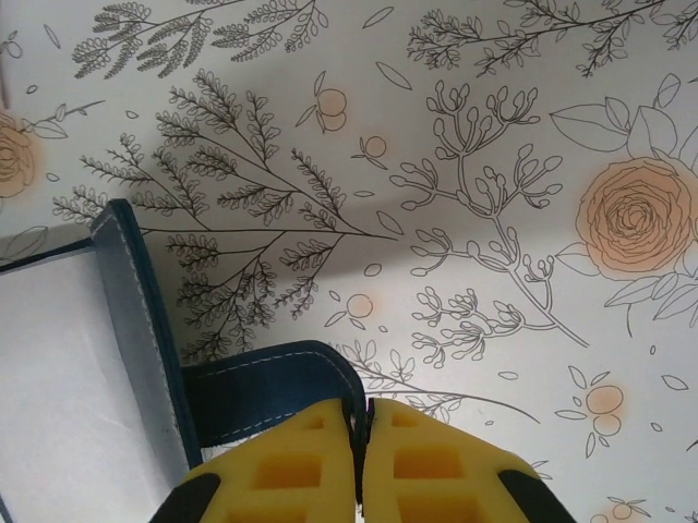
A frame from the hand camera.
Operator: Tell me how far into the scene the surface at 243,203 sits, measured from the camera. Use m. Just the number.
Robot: 0.147
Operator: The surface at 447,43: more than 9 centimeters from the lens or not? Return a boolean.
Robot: true
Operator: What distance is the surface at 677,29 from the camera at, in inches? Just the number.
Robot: 5.1
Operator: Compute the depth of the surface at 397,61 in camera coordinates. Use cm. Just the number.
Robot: 13.6
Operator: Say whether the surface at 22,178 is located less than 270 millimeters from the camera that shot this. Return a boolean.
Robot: true
